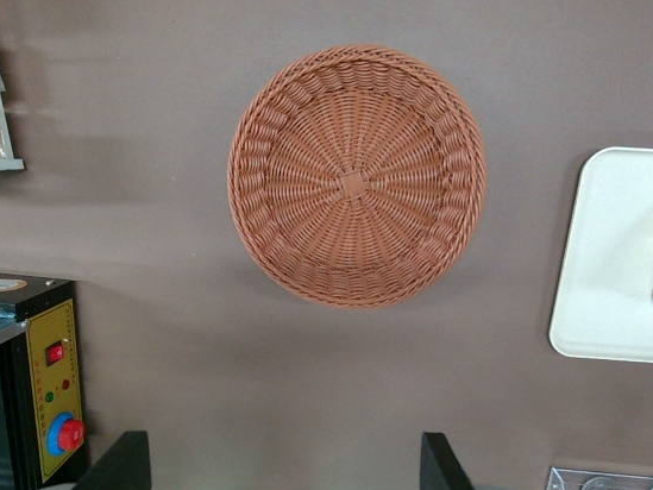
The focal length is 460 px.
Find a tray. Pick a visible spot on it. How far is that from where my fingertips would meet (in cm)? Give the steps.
Where the fingertips would meet: pixel (288, 439), depth ≈ 16.3 cm
Tray: pixel (607, 314), depth ≈ 59.3 cm
Forward = object depth − fingertip depth = 59.3 − 16.3 = 43.0 cm
Right of the fingertips ≈ 37.9 cm
Down from the fingertips ≈ -2.3 cm
Straight-line distance = √(forward² + right² + down²) = √(43.0² + 37.9² + (-2.3)²) = 57.4 cm
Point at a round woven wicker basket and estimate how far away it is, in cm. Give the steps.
Position in the image: (356, 169)
Edge pixels: (356, 45), (356, 307)
Size in pixels = 307 − 45 = 262 px
Real size ≈ 28.9 cm
Depth = focal length × real size / size in pixels = 460 × 28.9 / 262 = 50.7 cm
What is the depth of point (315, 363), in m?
0.647
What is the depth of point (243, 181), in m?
0.544
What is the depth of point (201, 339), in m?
0.651
